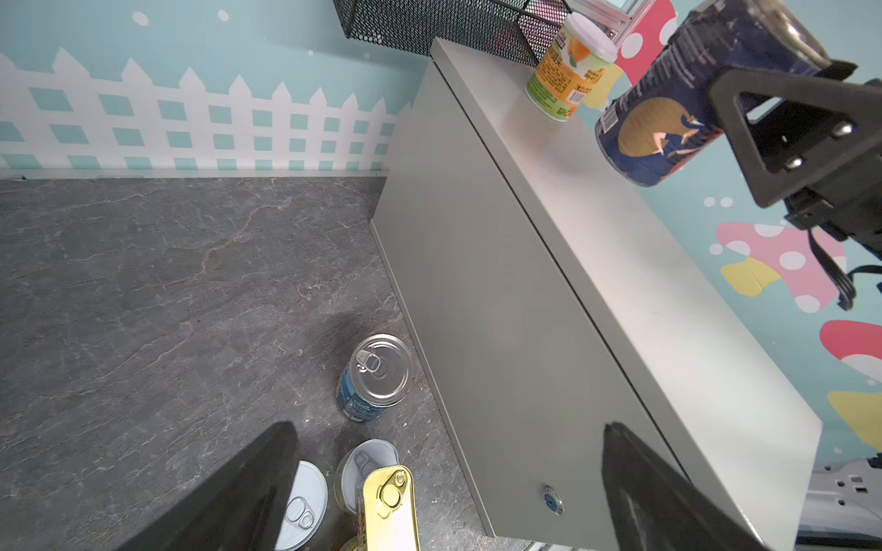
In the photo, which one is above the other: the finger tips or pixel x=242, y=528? The finger tips appear above pixel x=242, y=528 in the photo.
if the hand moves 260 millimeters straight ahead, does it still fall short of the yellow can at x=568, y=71 Yep
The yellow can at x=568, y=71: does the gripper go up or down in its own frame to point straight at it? It's up.
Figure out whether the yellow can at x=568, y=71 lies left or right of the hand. It's right for the yellow can at x=568, y=71.
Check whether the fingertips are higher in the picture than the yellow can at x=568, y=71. Nope.
